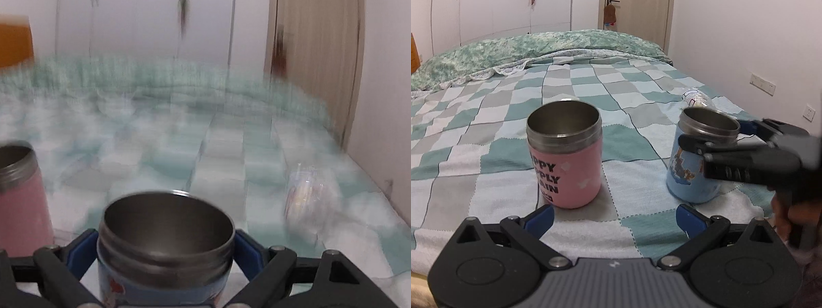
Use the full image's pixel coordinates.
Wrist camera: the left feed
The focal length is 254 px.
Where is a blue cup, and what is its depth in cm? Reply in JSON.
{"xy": [164, 243], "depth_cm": 14.0}
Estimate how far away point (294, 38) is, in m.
1.684
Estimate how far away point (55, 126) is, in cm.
68.4
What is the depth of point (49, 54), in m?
2.111
